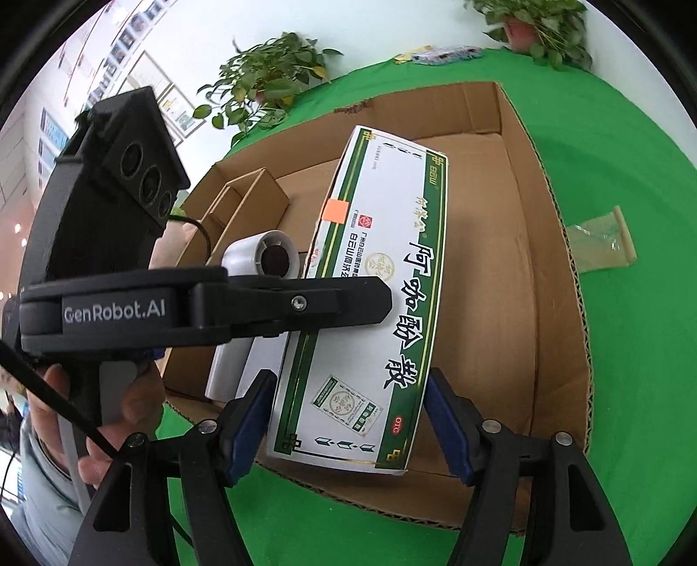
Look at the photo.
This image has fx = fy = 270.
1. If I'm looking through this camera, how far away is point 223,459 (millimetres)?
About 64 millimetres.
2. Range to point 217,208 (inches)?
About 11.5 inches.
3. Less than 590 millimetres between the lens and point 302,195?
Yep.
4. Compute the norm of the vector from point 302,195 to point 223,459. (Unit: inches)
About 12.5 inches.
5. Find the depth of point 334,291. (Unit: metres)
About 0.094 metres.
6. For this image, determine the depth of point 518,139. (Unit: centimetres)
About 15.9 centimetres.
